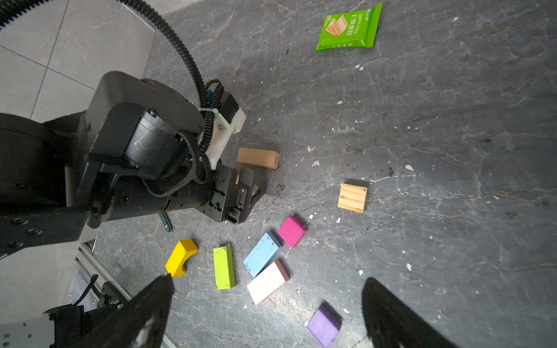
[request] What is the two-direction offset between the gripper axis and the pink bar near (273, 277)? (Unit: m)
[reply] To center the pink bar near (273, 277) on the tool axis, the gripper moves 0.012 m right and 0.156 m down.
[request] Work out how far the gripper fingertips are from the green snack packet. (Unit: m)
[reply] roughly 0.332 m
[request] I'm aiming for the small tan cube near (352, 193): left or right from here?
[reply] It's right for the small tan cube near (352, 193).
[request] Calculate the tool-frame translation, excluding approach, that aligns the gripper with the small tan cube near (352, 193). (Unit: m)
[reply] It's 0.110 m right and 0.042 m down in the gripper's frame.
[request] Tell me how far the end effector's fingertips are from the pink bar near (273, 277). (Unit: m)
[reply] My estimate: 0.197 m.
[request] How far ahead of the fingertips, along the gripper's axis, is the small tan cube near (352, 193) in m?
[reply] 0.143 m along the approach axis.
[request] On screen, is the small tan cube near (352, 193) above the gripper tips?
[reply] Yes.
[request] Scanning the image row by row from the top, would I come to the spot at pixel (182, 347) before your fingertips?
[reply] No.
